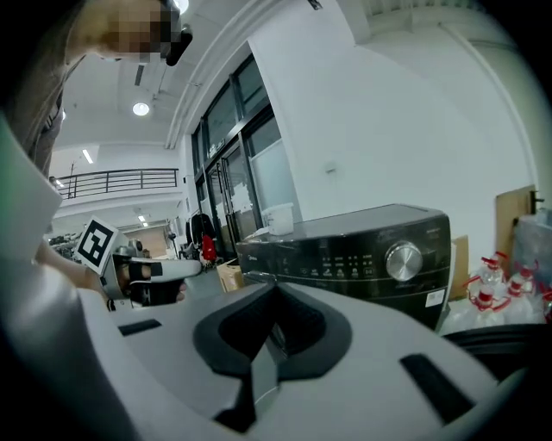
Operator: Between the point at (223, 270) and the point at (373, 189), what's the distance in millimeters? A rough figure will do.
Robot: 1590
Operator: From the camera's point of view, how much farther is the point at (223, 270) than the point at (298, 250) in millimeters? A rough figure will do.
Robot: 1013
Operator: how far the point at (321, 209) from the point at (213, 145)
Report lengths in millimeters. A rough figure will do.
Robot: 2864
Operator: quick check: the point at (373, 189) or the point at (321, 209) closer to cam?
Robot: point at (373, 189)
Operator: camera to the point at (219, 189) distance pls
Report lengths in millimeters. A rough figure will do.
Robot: 2806
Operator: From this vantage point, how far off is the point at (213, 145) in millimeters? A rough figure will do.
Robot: 2587
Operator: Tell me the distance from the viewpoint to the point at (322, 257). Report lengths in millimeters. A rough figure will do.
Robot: 249
